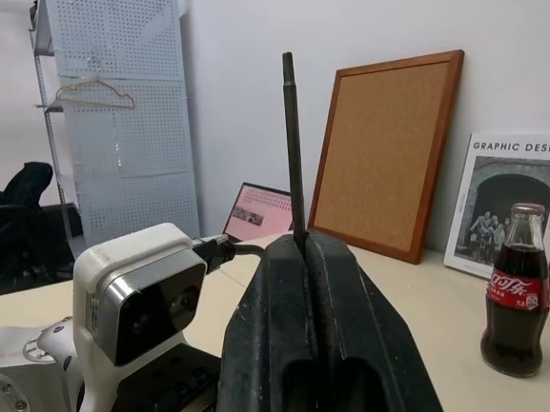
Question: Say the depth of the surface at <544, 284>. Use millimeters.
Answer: 409 mm

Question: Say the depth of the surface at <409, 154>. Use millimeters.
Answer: 791 mm

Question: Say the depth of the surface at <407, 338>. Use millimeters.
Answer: 64 mm

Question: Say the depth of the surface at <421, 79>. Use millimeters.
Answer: 789 mm

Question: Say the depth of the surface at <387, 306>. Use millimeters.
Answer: 69 mm

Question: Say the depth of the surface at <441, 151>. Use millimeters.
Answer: 748 mm

